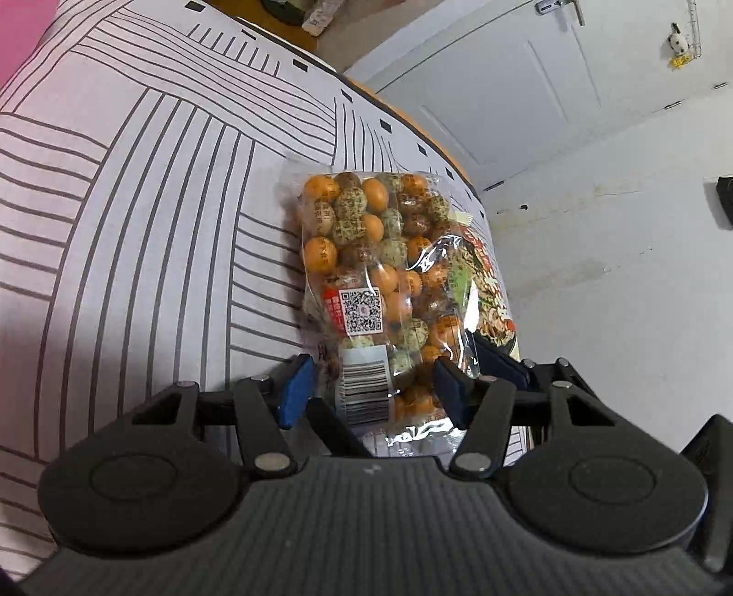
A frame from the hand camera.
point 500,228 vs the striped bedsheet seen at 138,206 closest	The striped bedsheet seen at 138,206
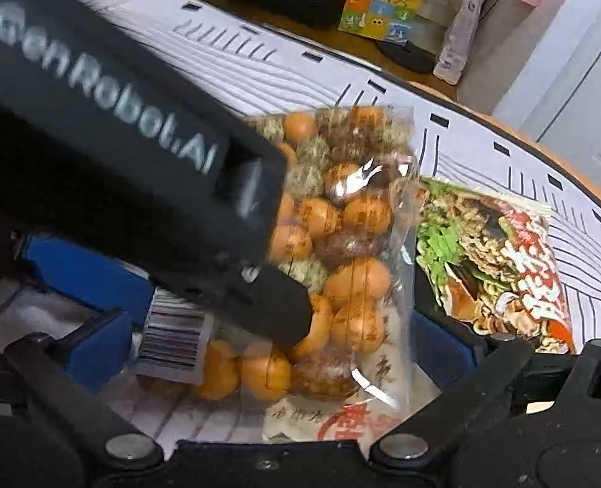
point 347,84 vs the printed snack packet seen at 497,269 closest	The printed snack packet seen at 497,269
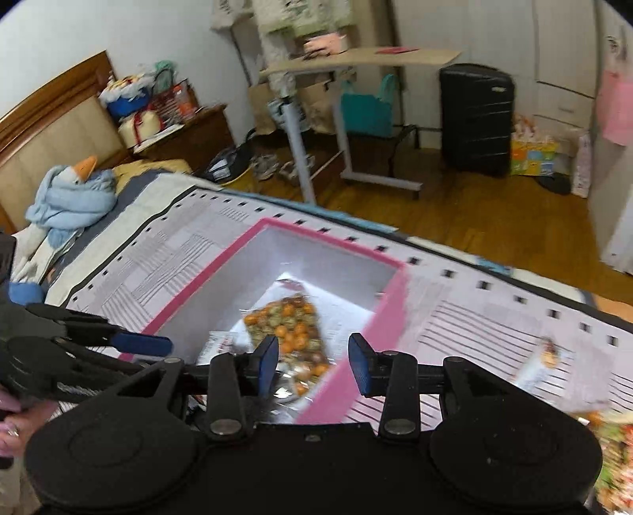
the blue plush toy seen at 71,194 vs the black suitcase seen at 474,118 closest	The blue plush toy
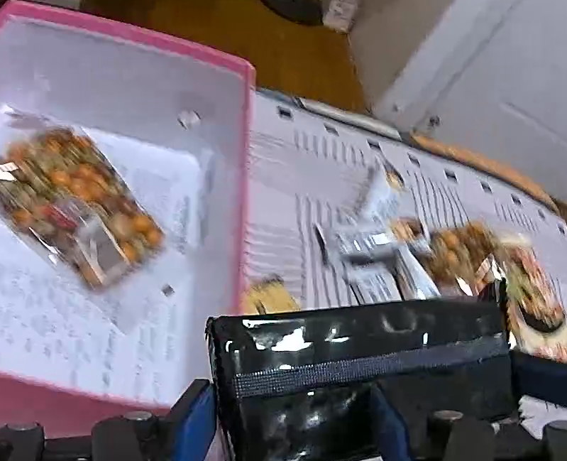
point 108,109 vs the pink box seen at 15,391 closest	The pink box seen at 15,391
